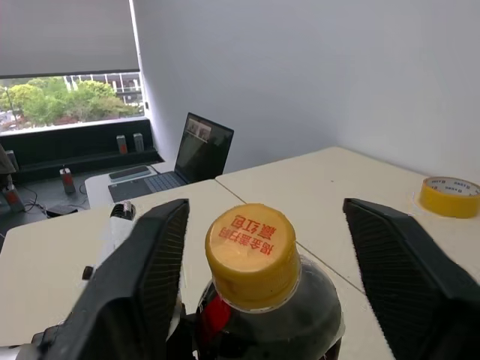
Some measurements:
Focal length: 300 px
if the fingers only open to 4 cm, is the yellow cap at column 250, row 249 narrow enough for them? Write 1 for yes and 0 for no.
1
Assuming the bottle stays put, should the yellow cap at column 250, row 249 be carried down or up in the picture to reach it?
Down
